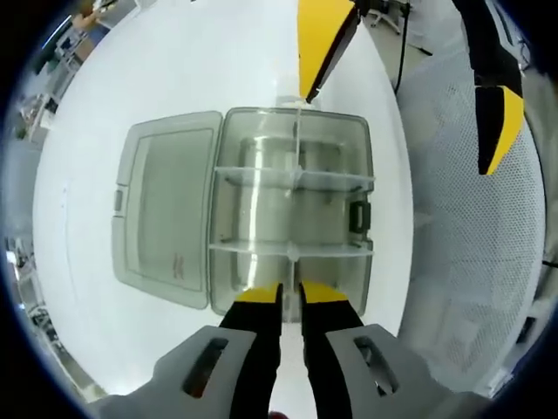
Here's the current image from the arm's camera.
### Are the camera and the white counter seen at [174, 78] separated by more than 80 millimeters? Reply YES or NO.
YES

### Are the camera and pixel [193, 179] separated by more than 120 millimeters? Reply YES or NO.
YES

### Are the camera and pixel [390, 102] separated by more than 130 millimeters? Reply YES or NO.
YES

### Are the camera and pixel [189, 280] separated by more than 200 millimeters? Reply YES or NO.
NO

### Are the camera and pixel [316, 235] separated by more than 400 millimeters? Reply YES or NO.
NO

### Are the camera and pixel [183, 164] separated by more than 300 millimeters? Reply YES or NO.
NO

